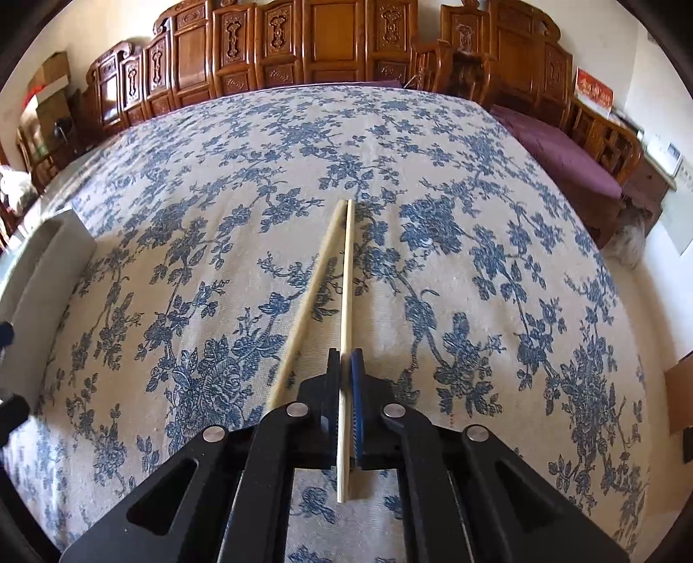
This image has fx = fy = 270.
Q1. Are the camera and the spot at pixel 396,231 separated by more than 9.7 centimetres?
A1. Yes.

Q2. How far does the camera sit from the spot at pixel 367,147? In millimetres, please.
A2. 259

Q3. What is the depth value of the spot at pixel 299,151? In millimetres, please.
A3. 254

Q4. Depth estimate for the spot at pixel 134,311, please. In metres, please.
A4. 0.149

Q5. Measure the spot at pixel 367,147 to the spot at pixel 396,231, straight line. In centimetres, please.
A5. 13.7

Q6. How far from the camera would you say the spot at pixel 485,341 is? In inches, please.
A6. 5.3

